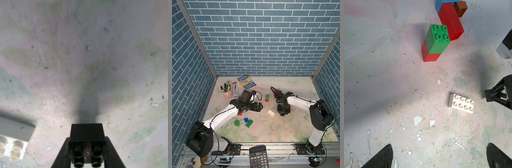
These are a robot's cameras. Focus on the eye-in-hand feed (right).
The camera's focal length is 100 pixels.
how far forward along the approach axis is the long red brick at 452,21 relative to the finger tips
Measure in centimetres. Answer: About 22.3cm
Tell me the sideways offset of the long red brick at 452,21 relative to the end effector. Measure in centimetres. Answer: 3.1cm to the right
